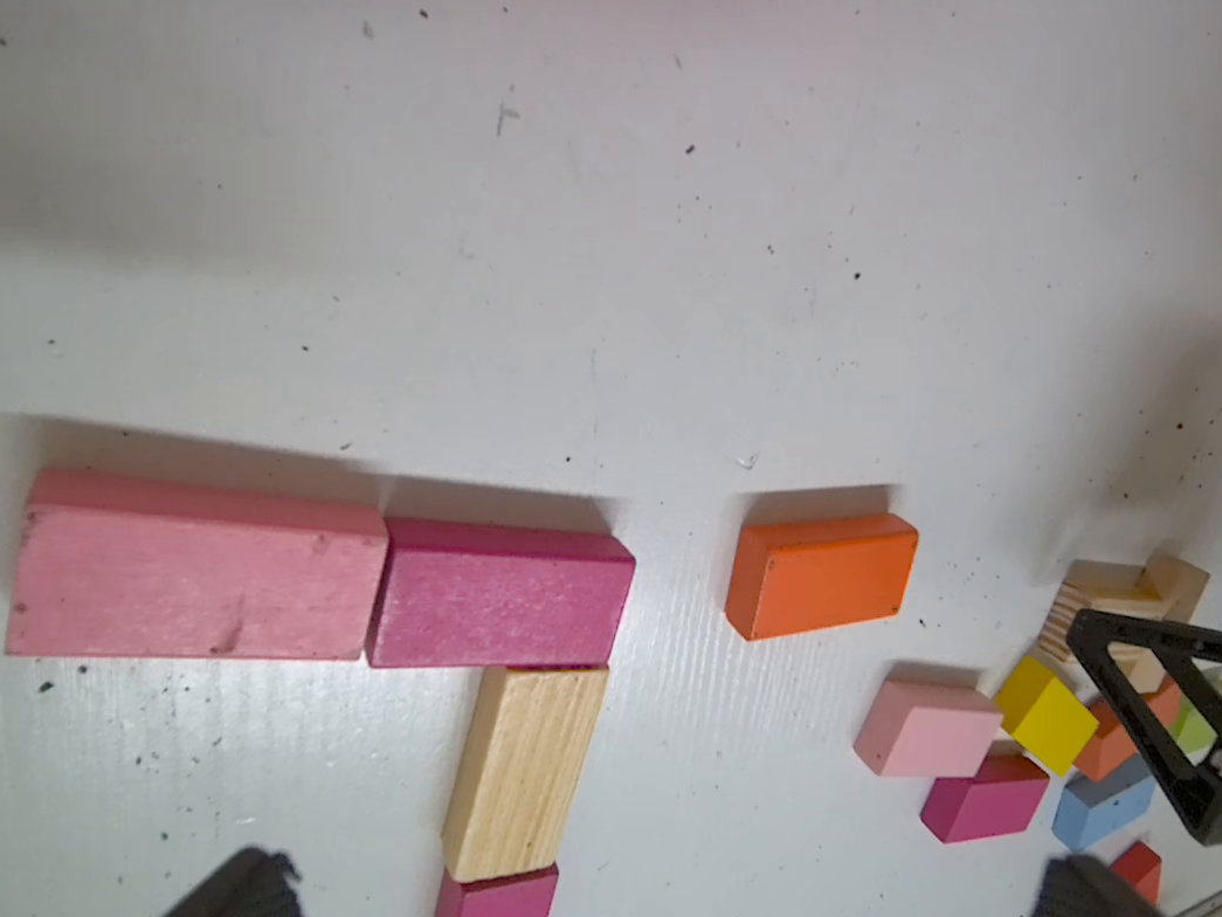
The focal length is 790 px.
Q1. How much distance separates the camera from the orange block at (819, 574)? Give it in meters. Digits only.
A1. 0.232

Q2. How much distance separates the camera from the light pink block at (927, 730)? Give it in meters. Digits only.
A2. 0.289

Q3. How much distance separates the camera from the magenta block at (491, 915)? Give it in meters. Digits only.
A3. 0.215

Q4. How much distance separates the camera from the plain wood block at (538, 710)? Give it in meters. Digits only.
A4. 0.200

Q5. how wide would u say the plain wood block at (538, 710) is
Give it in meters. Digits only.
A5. 0.033

